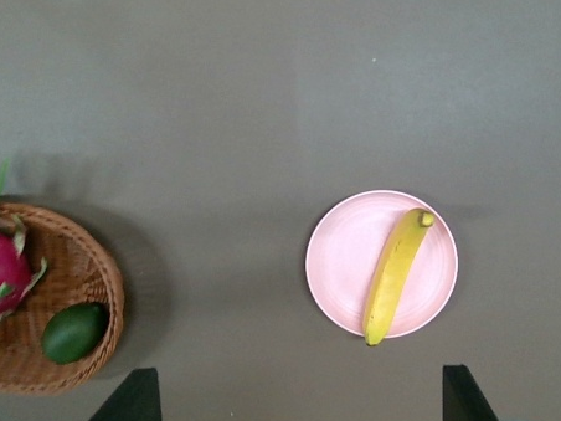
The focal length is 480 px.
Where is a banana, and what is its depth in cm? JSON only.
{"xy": [392, 278], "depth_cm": 60.7}
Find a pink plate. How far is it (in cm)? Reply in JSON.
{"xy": [344, 260], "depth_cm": 64.3}
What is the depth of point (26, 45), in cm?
62.7
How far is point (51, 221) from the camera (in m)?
0.589
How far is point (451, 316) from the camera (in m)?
0.655
